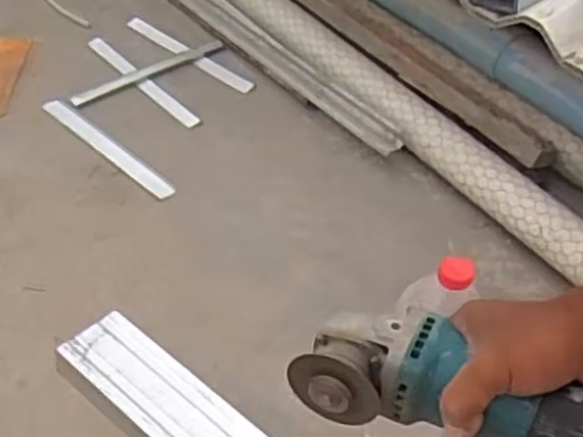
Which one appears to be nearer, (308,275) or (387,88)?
(308,275)

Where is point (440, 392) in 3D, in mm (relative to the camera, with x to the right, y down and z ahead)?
(96, 114, 506)

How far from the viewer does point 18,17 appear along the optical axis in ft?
5.067

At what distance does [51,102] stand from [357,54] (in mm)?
541

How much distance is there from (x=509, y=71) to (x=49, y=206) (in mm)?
746

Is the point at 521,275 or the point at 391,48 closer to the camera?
the point at 521,275

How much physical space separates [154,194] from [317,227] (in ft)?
0.856

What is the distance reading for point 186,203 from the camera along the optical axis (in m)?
1.188

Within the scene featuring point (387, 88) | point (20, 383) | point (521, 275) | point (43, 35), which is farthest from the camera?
point (43, 35)

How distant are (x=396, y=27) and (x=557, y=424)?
3.448 feet

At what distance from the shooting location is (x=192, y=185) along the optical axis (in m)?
1.230

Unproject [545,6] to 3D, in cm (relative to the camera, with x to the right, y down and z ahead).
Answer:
(31.6, -26.5, 100.6)

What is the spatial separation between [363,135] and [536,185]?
0.278 m

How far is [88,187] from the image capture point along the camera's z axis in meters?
1.203

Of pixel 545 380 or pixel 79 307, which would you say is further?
pixel 79 307

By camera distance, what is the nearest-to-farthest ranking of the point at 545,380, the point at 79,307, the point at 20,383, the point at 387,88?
the point at 545,380
the point at 20,383
the point at 79,307
the point at 387,88

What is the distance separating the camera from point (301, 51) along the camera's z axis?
141.0 centimetres

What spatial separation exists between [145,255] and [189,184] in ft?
0.564

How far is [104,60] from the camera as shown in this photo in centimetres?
144.5

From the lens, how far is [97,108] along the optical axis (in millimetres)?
1337

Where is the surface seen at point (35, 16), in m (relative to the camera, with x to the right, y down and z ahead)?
(-0.525, -0.414, 1.555)

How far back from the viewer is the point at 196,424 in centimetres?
66.3

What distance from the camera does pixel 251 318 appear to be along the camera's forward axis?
1037mm
